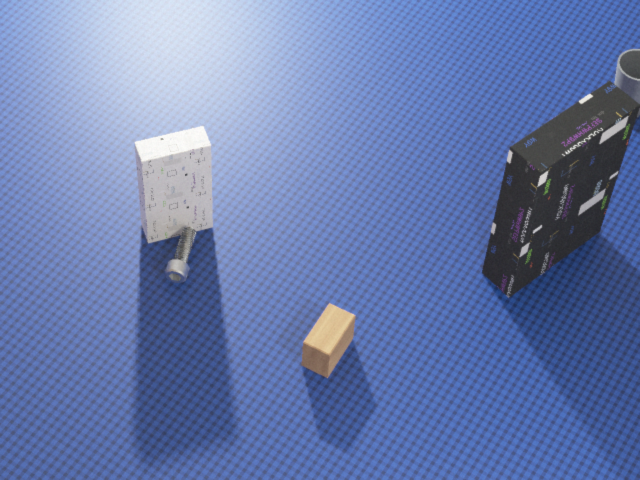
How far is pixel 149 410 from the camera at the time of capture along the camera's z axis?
193.1 centimetres

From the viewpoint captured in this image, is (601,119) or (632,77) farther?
(632,77)

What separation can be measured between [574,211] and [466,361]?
0.830ft

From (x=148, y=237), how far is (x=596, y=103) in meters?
0.647

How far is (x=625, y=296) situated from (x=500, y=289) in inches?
6.95

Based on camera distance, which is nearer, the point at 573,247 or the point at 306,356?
the point at 306,356

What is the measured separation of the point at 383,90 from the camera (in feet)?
7.524

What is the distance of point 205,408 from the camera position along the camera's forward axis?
76.25 inches

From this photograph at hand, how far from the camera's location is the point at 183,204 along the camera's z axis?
2053 millimetres

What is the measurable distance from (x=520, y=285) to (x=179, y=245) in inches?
18.91

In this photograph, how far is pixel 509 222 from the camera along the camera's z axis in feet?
6.442

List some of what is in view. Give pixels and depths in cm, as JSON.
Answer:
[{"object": "box", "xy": [174, 183], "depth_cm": 201.0}, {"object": "block", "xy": [328, 340], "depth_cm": 194.0}]

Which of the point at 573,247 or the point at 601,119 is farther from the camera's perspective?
the point at 573,247

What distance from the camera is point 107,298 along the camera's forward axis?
2035mm

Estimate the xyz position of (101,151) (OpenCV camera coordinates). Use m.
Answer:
(-0.325, -0.131, 2.194)

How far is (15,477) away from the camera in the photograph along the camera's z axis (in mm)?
1864

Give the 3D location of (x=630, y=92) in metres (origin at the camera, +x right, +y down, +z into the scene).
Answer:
(0.467, -0.222, 2.221)

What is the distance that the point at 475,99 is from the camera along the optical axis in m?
2.290
